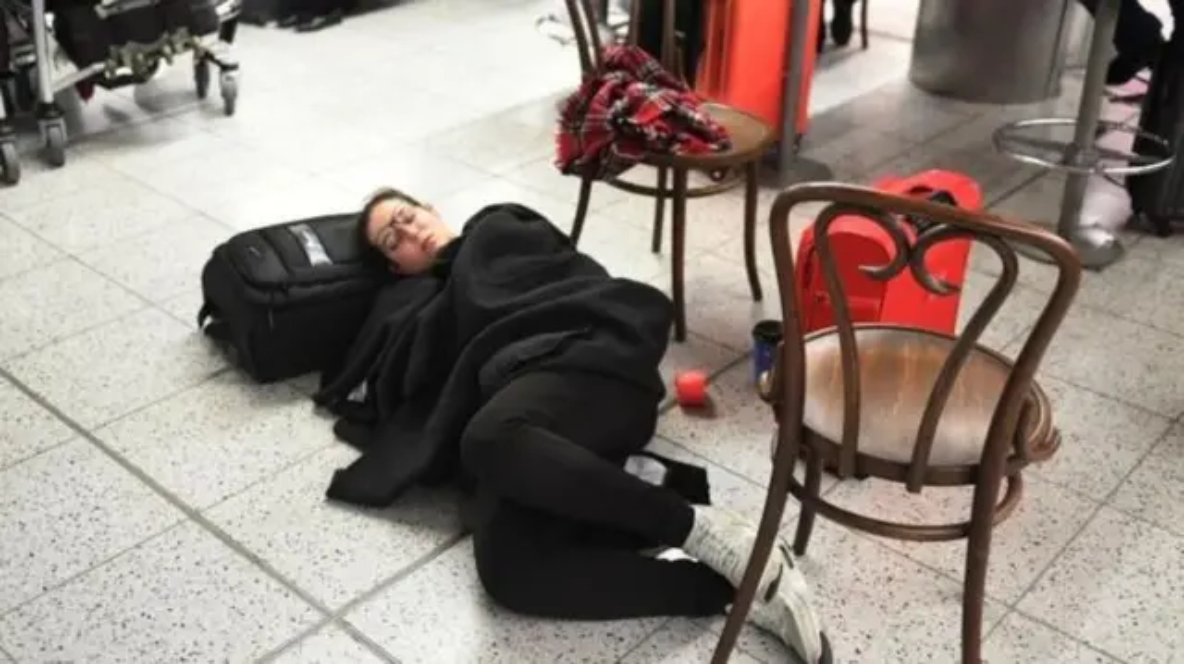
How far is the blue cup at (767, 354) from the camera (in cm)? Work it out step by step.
Opposite edges: (760, 320), (761, 376)
Real size ~ 11.4 cm
Size in pixels = sqrt((761 - 760)**2 + (376 - 320)**2) = 56 px
Focal length ~ 1210 px
Depth = focal length * real size / size in pixels = 1210 * 11.4 / 56 = 246.3 cm
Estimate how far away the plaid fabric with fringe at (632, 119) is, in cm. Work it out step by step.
Opposite edges: (555, 139), (729, 139)
Real size ~ 36.9 cm
Size in pixels = 729 - 555 = 174 px
Depth = focal length * real size / size in pixels = 1210 * 36.9 / 174 = 256.6 cm
